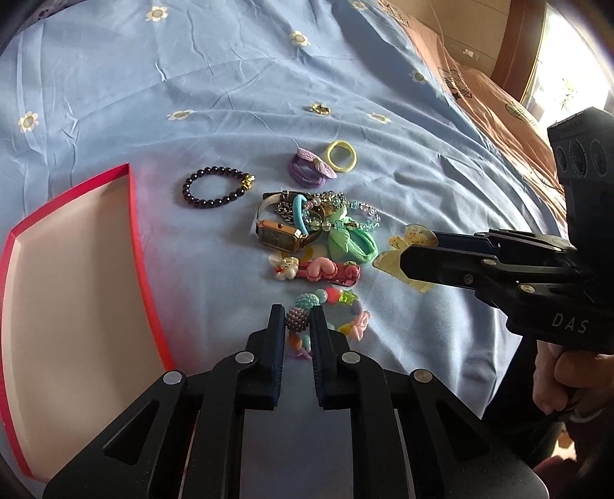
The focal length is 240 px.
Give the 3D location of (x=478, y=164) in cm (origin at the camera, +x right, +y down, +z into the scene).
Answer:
(39.4, -19.1, 37.2)

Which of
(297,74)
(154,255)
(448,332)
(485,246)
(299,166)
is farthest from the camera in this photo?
(297,74)

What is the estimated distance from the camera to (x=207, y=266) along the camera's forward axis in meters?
0.169

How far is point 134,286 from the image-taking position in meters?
0.151

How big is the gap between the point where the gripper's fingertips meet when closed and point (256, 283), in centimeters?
4.5

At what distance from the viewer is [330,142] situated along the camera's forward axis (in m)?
0.255

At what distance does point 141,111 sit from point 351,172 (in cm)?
36.6

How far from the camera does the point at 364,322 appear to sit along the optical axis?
136 mm

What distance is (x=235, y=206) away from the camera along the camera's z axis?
207 mm

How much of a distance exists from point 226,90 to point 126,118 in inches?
7.34

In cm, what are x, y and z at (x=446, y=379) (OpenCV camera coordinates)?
(9.9, 8.4, 11.6)

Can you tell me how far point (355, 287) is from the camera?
0.541 feet

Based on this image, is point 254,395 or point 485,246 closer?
point 254,395

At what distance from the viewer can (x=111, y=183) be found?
20.3 centimetres

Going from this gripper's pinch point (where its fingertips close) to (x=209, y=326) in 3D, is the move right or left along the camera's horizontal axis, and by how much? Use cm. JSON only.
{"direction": "left", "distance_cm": 5.6}

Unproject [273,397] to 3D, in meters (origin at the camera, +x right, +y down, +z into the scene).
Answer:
(-0.007, 0.046, 0.066)

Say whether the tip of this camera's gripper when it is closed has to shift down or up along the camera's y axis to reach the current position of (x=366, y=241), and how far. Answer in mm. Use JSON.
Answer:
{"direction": "up", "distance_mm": 44}

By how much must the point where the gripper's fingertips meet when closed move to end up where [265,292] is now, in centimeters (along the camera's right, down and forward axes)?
(-2.1, -0.7, 2.9)

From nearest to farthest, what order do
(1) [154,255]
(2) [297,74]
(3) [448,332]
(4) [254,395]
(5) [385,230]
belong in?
(4) [254,395] → (3) [448,332] → (1) [154,255] → (5) [385,230] → (2) [297,74]

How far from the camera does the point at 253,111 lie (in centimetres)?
29.9

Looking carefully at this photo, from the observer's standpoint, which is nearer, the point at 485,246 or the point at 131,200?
the point at 485,246

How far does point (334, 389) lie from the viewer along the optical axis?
0.069m

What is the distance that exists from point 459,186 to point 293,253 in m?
0.249

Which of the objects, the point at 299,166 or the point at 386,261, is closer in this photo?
the point at 386,261

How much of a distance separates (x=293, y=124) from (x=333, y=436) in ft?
1.075

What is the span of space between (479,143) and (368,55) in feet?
1.216

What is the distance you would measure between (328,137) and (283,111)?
0.105 metres
